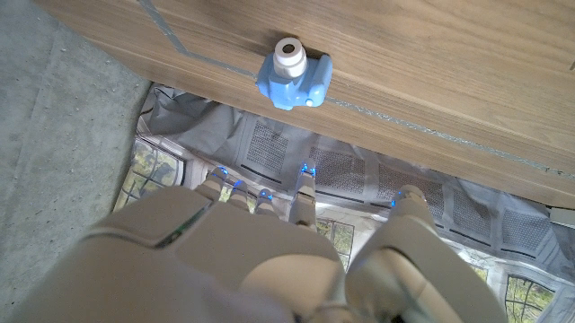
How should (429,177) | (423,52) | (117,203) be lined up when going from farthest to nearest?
(429,177) > (117,203) > (423,52)

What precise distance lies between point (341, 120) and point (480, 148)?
0.246 m

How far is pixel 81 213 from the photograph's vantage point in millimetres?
479

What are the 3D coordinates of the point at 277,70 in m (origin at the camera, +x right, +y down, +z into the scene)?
(-0.015, -0.095, 0.209)

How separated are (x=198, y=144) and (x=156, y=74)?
17.6cm

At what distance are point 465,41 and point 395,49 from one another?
0.050 meters

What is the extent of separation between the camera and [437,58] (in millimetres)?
179

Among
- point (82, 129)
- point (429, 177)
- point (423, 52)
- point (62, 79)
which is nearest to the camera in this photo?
point (423, 52)

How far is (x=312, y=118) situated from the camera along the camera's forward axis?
46.6 cm

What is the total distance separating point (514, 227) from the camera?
2.141 feet

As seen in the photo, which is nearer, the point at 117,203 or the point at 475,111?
the point at 475,111

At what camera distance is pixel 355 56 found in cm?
20.8

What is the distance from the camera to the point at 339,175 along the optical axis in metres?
0.570

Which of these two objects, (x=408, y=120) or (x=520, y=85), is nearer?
(x=520, y=85)

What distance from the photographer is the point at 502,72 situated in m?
0.174

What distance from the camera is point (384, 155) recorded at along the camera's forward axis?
2.001 feet

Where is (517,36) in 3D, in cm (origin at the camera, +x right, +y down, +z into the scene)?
(15.8, -8.5, 13.9)

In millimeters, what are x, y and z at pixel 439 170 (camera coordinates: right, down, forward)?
(447, 7, 600)

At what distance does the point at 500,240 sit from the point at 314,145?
660 mm

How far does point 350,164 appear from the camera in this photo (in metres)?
0.581

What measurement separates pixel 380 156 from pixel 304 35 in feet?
1.605

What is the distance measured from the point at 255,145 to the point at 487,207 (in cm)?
75.9
